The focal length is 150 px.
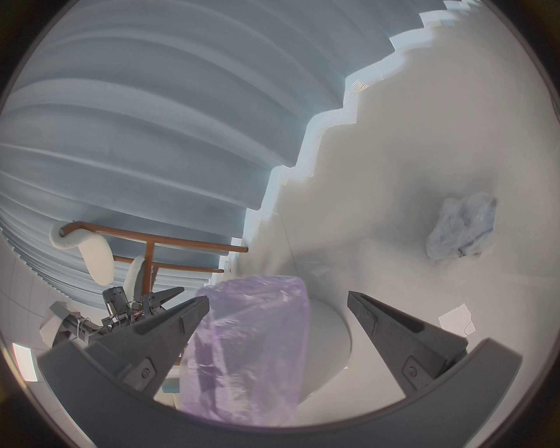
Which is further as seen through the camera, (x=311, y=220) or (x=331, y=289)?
(x=311, y=220)

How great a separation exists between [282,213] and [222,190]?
20.0 centimetres

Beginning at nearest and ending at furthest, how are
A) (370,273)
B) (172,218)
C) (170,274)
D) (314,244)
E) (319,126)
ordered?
(370,273), (314,244), (319,126), (172,218), (170,274)

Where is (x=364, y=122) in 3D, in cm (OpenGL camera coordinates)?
(19.9, 23.5, -28.0)

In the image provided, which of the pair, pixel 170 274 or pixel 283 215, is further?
pixel 170 274

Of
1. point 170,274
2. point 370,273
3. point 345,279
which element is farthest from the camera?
point 170,274

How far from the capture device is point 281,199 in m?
0.47

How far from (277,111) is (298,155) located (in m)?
0.14

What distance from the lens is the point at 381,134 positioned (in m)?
0.24

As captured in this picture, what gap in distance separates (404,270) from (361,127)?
12.23 inches

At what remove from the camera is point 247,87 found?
0.936 ft

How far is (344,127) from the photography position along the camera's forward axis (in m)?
0.33

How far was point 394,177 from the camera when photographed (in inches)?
8.66

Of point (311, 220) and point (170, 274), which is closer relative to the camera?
point (311, 220)

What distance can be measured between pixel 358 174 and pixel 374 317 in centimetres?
28.8

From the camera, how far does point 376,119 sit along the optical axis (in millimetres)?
255

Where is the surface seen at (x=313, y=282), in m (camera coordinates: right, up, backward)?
(0.078, -0.132, -0.325)

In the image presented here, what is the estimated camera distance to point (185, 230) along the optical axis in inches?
20.77

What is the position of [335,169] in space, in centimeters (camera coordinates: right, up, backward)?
(13.2, 12.9, -33.0)

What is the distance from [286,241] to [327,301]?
0.638 ft

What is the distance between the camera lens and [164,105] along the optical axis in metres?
0.22

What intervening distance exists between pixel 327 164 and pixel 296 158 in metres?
0.10

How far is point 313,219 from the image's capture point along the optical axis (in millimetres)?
357
